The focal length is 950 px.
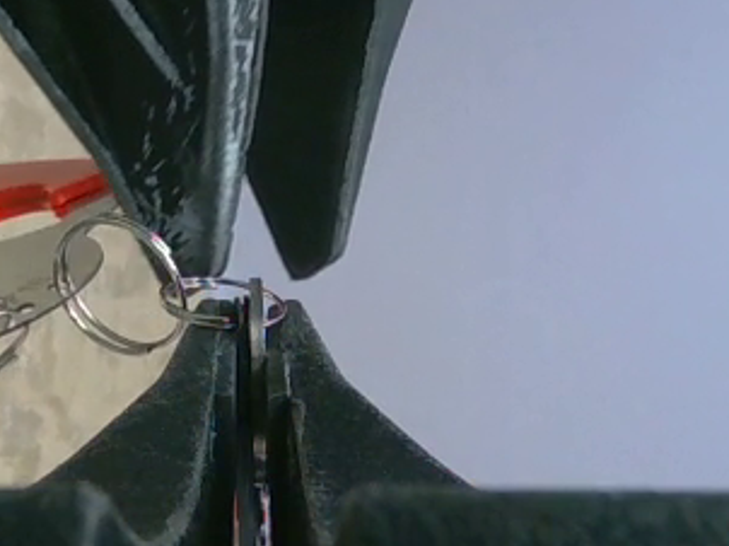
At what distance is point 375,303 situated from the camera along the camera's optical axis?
2.696 feet

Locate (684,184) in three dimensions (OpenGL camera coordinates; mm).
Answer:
(236, 67, -732)

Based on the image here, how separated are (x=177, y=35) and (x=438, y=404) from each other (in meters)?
0.649

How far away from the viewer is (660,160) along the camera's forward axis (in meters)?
0.744

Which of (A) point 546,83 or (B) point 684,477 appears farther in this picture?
(A) point 546,83

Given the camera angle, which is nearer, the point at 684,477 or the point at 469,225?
the point at 684,477

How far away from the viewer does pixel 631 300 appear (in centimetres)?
73.3

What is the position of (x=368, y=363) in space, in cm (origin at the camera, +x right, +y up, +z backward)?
(0.1, -7.5, -81.4)

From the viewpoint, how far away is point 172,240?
159 mm

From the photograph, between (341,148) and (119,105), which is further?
(341,148)

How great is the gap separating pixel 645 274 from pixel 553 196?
0.094 m

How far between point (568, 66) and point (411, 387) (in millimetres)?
292

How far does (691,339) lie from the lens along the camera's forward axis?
70.9cm

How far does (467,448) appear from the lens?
30.06 inches

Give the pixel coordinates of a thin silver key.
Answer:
(247, 539)

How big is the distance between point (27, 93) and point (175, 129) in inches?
22.49

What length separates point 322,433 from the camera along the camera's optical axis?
91 mm

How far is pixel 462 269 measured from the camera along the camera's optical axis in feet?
2.609
